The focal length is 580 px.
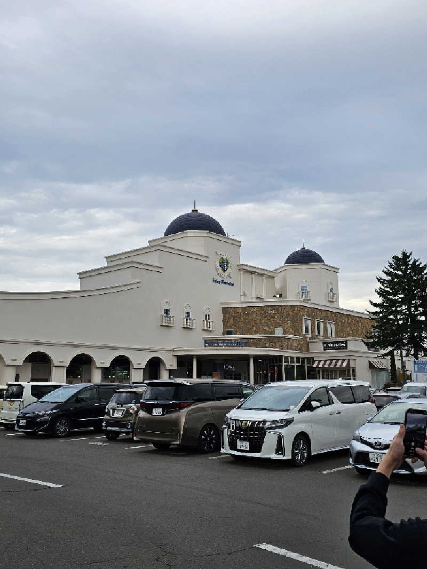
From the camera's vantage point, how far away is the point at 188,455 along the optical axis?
1461 cm

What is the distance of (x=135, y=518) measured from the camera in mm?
7613

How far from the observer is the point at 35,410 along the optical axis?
18.8 meters

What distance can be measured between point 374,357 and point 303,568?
46.3 meters

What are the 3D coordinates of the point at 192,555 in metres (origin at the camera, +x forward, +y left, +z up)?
(6.05, 0.21, -2.83)

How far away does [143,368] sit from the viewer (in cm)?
4309

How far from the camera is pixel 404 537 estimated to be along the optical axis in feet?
7.64

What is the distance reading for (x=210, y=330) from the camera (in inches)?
1954

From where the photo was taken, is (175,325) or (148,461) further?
(175,325)

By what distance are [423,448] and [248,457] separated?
10246 millimetres

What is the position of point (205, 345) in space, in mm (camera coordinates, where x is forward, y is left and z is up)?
(47375, 632, -4993)

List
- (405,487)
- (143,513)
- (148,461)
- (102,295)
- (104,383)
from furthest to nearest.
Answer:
(102,295) → (104,383) → (148,461) → (405,487) → (143,513)

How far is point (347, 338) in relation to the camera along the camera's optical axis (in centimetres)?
4812

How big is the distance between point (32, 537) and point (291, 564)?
118 inches

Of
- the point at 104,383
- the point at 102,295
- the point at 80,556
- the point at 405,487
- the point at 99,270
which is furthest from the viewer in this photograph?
the point at 99,270

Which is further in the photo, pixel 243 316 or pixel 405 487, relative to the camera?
pixel 243 316

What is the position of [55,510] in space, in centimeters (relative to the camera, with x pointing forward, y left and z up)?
(804, 219, -313)

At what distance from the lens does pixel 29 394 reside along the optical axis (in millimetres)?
21062

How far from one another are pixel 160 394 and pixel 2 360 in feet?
72.4

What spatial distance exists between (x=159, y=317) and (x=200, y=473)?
33658 mm

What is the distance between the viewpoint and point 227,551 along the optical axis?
6211 mm

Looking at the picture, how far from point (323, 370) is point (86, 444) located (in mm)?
35115

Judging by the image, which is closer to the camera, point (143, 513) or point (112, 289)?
point (143, 513)
